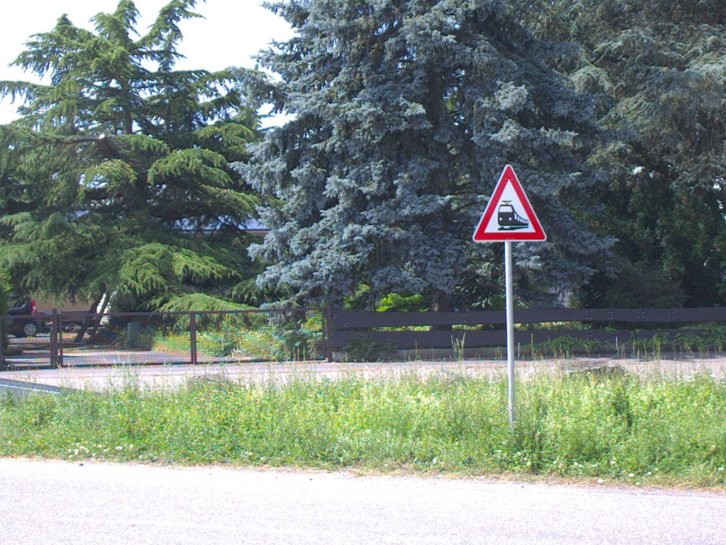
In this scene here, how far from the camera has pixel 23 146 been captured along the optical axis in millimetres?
53243

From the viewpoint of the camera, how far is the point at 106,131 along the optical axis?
5805 cm

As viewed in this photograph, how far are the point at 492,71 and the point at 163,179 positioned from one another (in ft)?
67.4

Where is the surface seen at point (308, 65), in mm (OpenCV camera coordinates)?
(-1132, -4247, 38268)

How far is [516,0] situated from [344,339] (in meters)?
7.51

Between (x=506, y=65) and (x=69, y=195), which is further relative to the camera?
(x=69, y=195)

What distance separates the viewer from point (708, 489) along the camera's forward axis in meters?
15.5

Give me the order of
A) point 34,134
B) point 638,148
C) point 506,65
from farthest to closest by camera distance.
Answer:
point 34,134
point 638,148
point 506,65

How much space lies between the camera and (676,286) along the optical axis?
122 ft

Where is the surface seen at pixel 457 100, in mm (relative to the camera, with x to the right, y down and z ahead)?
(1851, -3327, 36202)

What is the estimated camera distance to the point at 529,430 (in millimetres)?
16857

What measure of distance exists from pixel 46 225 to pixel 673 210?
2041 centimetres

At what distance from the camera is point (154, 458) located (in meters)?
18.2

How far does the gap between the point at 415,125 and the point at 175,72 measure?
25.4 meters

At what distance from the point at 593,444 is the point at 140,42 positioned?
44.1 m

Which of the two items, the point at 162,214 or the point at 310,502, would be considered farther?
the point at 162,214

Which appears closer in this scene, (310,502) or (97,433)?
(310,502)

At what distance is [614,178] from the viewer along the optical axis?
3667cm

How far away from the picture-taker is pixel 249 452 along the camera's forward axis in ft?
58.9

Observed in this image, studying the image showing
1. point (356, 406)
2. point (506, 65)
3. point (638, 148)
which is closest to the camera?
point (356, 406)

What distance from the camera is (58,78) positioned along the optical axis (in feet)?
199

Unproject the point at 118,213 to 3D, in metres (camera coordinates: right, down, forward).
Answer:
(-7.66, -1.82, 57.72)

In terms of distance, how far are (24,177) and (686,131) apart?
25829 millimetres
